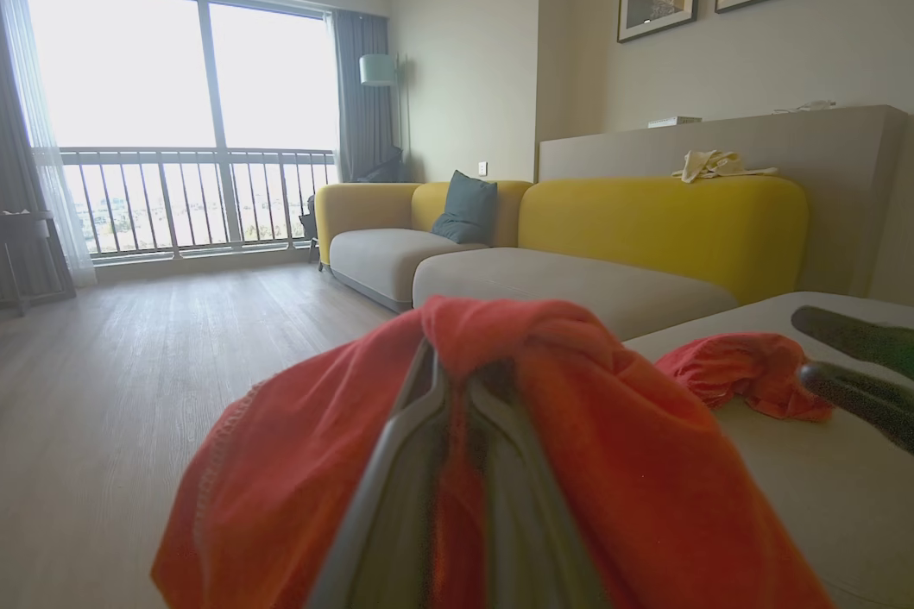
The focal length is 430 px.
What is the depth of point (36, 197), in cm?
246.3
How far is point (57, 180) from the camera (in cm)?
258.7
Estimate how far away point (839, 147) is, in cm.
121.2
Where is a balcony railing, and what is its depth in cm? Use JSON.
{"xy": [175, 200], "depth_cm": 311.9}
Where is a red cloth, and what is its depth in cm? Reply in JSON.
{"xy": [732, 364], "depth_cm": 51.0}
